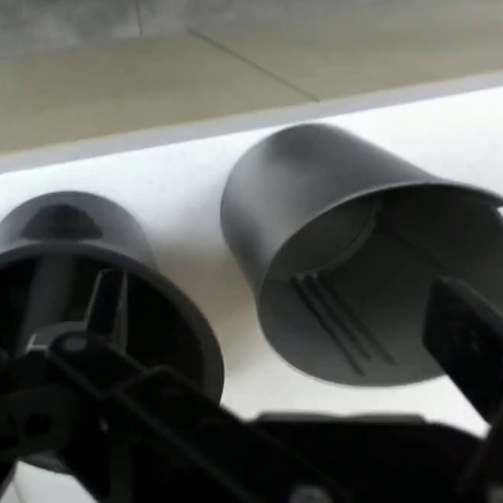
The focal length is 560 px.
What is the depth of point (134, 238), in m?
0.391
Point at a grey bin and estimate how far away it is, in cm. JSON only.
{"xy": [349, 226], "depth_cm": 48.3}
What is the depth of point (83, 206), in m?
0.410
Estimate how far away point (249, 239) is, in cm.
39.4
